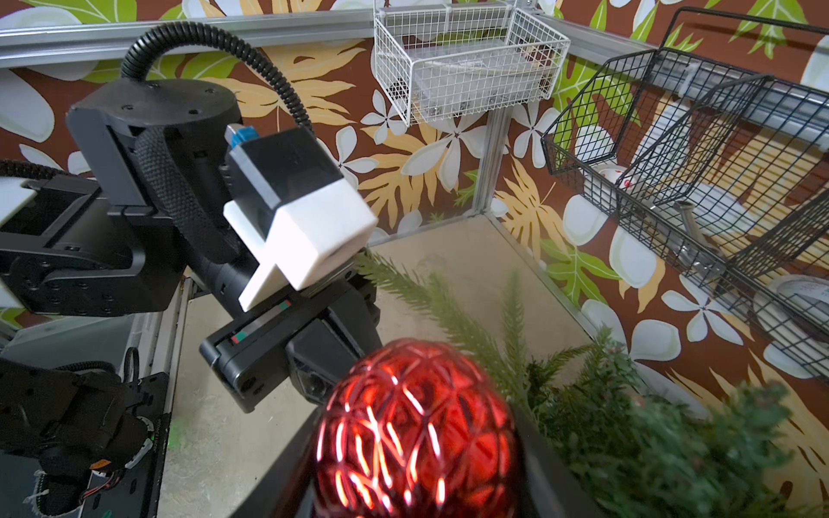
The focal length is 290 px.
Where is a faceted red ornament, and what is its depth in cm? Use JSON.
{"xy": [416, 437], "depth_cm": 6.3}
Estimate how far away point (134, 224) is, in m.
0.162
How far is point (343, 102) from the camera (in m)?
0.522
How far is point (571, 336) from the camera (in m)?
0.543
